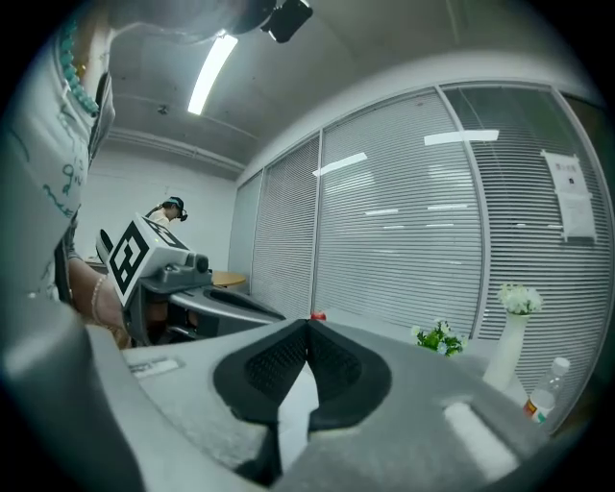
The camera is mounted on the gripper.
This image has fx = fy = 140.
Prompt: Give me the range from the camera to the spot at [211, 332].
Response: Approximately 90 mm

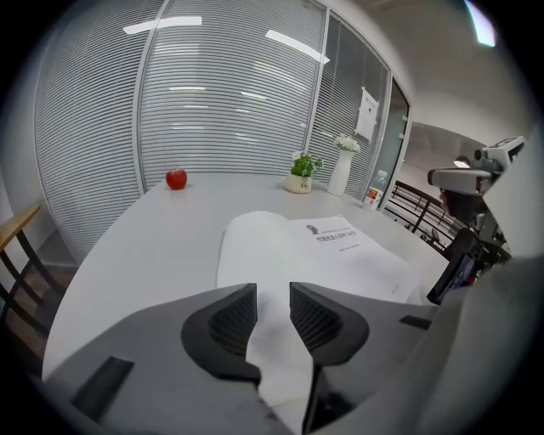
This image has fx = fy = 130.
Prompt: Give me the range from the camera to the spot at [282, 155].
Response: Approximately 886 mm

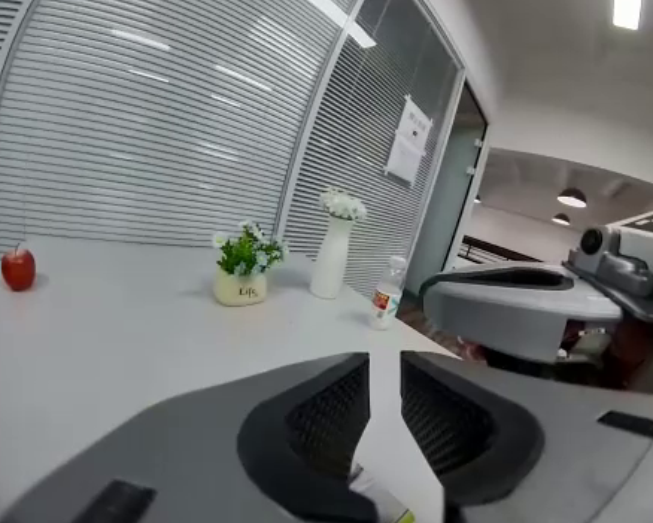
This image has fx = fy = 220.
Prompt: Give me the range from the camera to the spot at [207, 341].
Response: Approximately 401 mm

